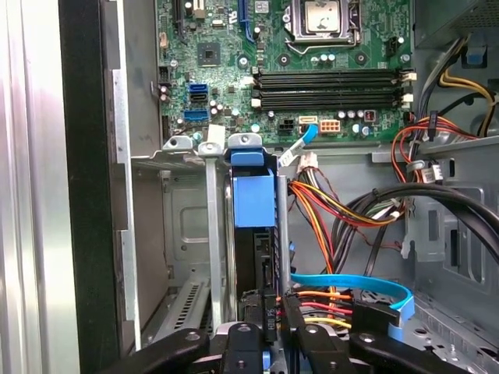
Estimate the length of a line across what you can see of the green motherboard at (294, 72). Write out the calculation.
Physical size: about 22.8 cm
Edges: (160, 72), (398, 72)
Size in pixels = 398 - 160 = 238 px
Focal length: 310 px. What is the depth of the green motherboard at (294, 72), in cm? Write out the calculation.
Distance from the camera = focal length * physical size / size in pixels = 310 * 22.8 / 238 = 29.7 cm
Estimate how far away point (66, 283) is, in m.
0.318
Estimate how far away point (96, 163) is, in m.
0.142
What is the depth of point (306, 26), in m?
0.295
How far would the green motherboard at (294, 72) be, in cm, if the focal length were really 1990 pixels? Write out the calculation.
Distance from the camera = focal length * physical size / size in pixels = 1990 * 22.8 / 238 = 190.6 cm
